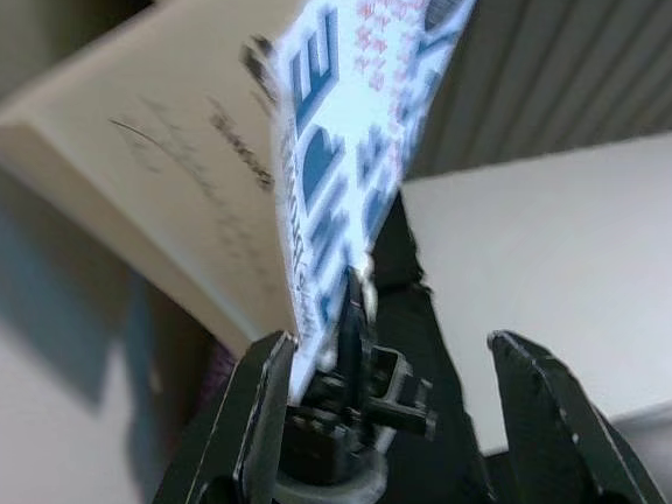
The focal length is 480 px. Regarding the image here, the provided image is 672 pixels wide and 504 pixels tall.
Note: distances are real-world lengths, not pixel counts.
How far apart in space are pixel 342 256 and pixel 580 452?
0.135 meters

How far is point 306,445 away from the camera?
227 mm

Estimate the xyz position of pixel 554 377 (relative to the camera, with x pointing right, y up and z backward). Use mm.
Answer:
(39, -22, -83)

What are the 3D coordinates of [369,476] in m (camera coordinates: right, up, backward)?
(0.018, -0.119, -0.249)

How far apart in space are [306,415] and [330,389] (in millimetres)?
17

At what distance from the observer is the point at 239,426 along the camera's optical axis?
0.074 meters

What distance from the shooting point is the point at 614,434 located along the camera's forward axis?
72 millimetres

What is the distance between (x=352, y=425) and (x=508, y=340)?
0.156 meters

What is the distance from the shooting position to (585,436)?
2.77 inches

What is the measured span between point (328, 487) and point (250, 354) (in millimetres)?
176

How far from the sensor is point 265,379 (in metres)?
0.086

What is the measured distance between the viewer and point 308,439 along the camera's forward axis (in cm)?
22.6

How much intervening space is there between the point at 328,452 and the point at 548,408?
168 mm

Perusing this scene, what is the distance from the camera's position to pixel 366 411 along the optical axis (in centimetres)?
24.9

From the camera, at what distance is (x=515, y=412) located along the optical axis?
97 millimetres

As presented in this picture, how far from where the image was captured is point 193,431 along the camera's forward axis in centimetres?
7.6

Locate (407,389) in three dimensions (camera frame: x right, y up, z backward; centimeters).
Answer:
(4.1, -7.9, -27.3)
